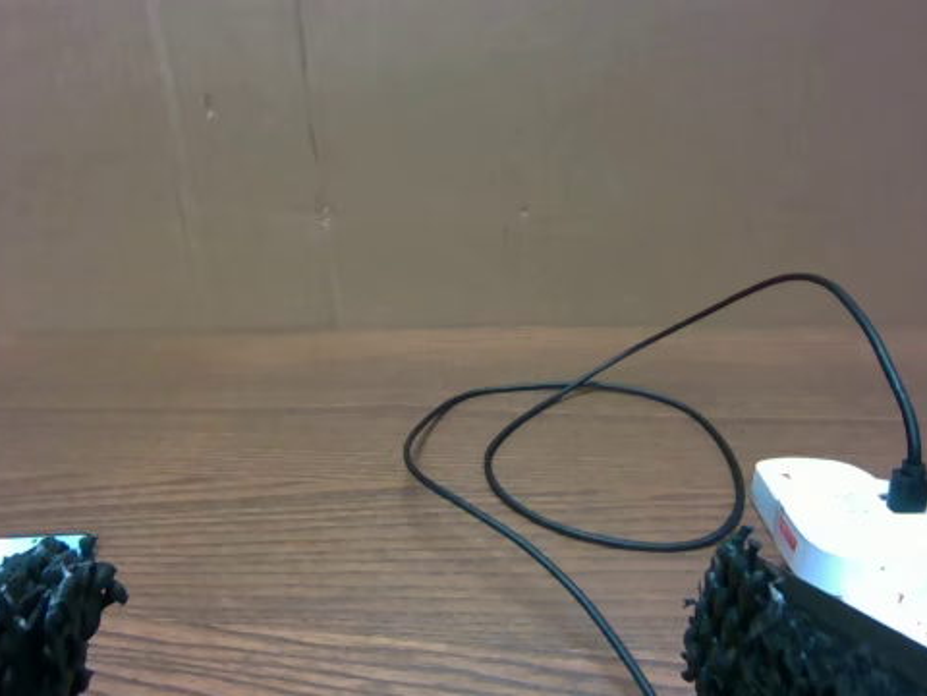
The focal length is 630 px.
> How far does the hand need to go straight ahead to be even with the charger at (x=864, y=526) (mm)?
roughly 145 millimeters
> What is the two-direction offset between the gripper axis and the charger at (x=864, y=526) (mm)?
right by 203 millimeters / down by 115 millimeters
